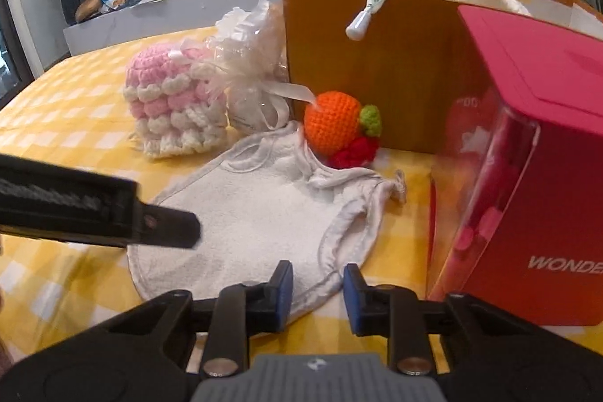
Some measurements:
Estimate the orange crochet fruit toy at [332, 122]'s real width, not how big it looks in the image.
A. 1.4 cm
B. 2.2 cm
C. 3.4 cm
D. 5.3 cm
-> C
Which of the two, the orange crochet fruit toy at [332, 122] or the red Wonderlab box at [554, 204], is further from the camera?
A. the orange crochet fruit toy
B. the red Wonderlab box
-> A
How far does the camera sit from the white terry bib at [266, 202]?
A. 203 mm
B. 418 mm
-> A
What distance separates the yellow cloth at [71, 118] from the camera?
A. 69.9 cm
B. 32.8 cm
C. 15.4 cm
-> B
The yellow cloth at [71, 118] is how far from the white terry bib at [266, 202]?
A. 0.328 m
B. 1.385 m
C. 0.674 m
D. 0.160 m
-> A
